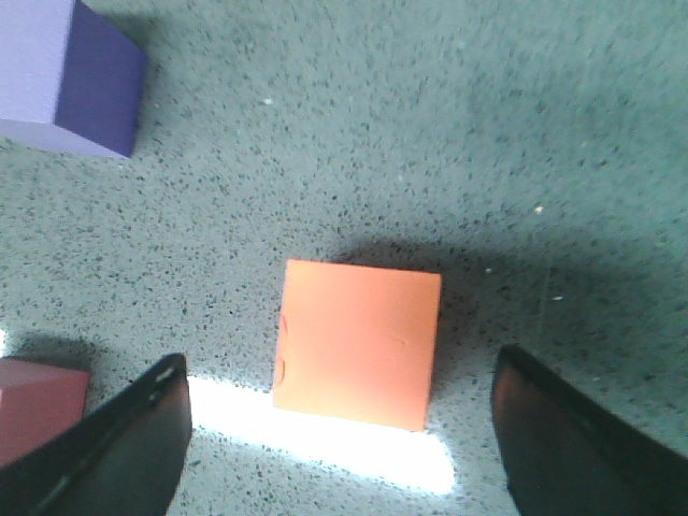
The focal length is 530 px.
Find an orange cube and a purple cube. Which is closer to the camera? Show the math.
Orange cube: at (357, 325), depth: about 20.3 cm
Purple cube: at (70, 69), depth: about 24.3 cm
Depths: 20.3 < 24.3
Answer: orange cube
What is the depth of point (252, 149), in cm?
28.3
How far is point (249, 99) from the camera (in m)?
0.286
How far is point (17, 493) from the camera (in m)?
0.064
